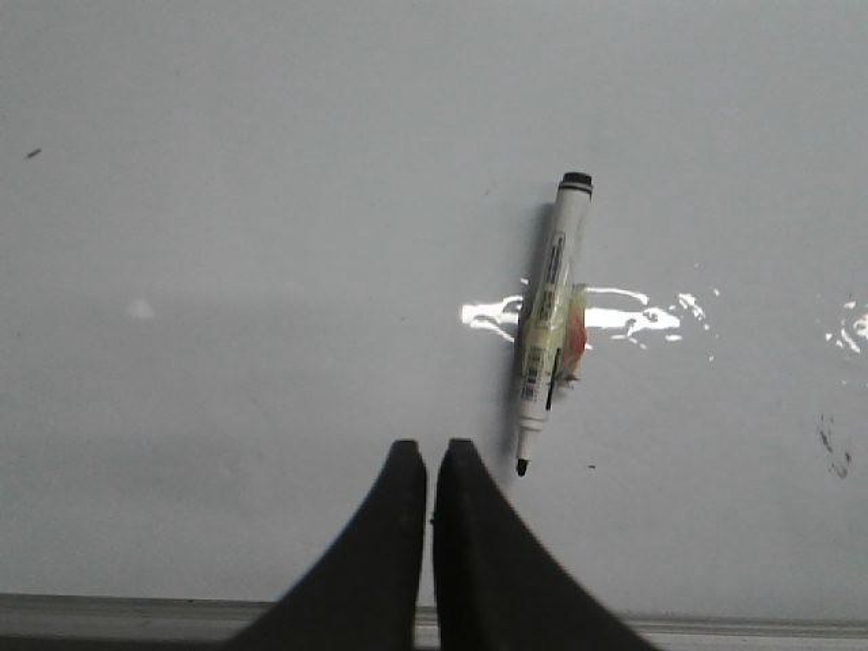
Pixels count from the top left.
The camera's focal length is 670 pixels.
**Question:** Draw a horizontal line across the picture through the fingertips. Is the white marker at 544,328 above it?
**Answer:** yes

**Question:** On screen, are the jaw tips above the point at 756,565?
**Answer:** yes

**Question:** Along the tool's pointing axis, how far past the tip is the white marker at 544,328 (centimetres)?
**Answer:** 17.2

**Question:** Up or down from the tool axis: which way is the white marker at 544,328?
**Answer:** down

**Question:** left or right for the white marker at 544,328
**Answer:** right

